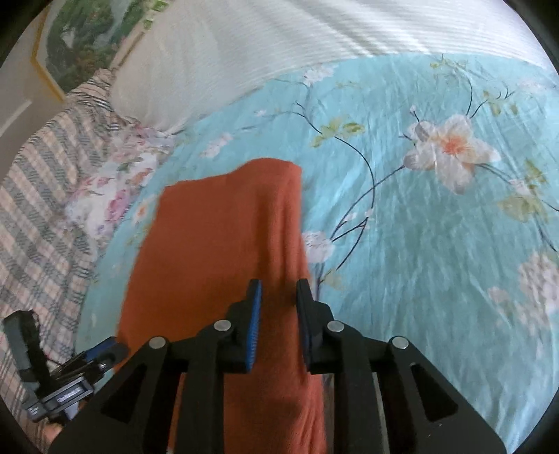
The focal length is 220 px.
Between the spot at [203, 352] and the spot at [115, 204], how far is it, in millimetres? A rough figure will do. Answer in JSON. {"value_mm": 614}
What's the distance from my viewpoint to the spot at [400, 277], in millimetres? A rough figure will do. Answer in JSON. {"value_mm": 125}
What's the range from the camera to the spot at [115, 204], in millimetres? A rough figure will do. Answer in JSON. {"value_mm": 482}
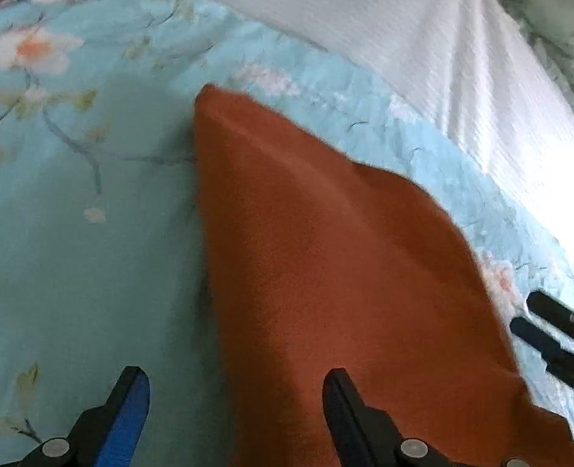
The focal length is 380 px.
Between the spot at [103, 10] and the spot at [22, 113], how far is it, in millimetres? A rough figure will do. Answer in JSON. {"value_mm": 214}
What's the distance from my viewpoint to the spot at [393, 95], in millimetres? A rough figure will do. Answer in JSON. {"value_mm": 546}
What's the range from the camera to the spot at [55, 124], in millimetres? A rough figure will do. Answer in JSON. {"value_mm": 207}
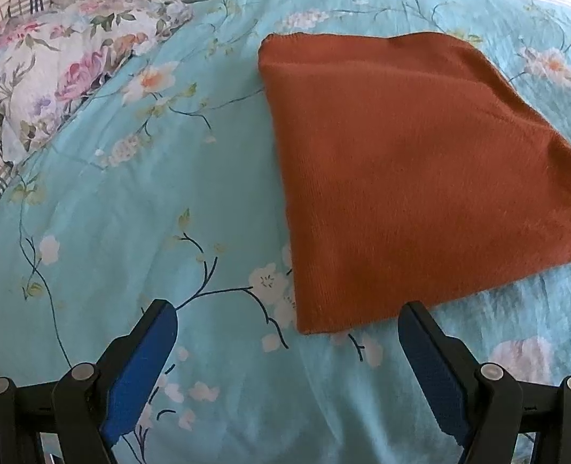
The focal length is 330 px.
Between the spot at [187, 305] and the spot at [502, 304], how far is it, in millimetres? A rough figure will do. Answer in JSON. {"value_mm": 194}
What's the distance from my viewpoint to the spot at [187, 305], in millimetres? A rough figure will do. Answer in JSON. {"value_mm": 201}
What's the range from the camera to the spot at [391, 440], in millimetres? A rough figure will do. Answer in JSON. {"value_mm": 141}
